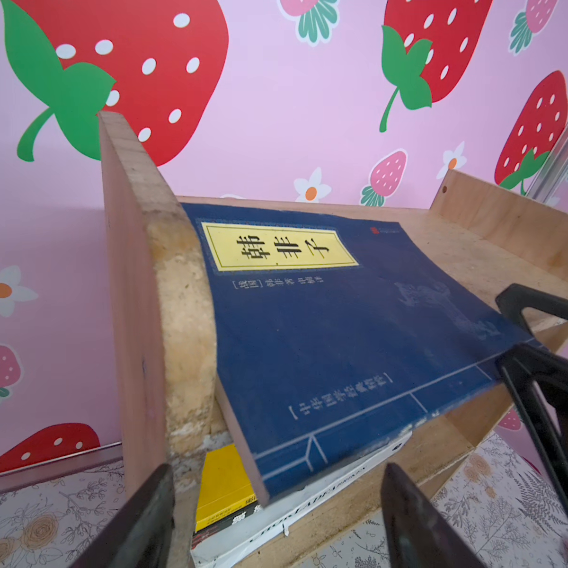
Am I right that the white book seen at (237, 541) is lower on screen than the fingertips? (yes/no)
Yes.
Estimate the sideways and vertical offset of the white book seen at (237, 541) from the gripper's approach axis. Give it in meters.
left: 0.030, then down: 0.178
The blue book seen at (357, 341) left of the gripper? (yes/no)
No.
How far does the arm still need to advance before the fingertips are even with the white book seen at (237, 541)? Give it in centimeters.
8.0
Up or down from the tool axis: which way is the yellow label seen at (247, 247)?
up
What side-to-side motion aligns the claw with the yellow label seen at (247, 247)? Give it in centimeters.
left: 1.6
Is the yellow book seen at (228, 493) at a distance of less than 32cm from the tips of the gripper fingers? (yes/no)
Yes.
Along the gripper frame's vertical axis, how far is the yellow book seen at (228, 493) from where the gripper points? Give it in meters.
down: 0.137
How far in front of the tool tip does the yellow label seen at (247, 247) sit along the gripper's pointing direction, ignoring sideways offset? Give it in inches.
4.1
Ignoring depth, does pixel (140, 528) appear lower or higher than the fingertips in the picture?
Lower.
